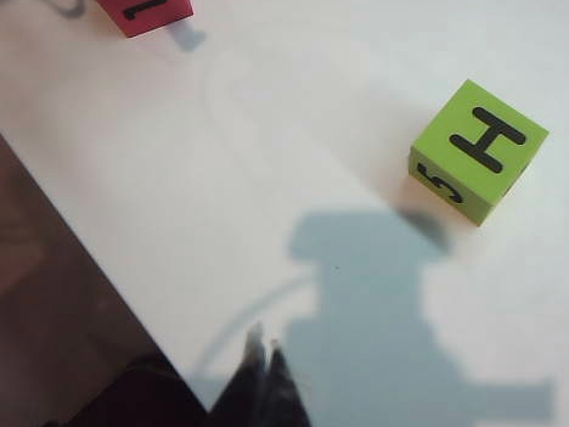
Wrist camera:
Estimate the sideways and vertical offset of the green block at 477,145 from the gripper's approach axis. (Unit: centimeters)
8.8 cm to the right; 6.9 cm down.

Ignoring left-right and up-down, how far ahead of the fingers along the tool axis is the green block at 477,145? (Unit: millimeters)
186 mm.

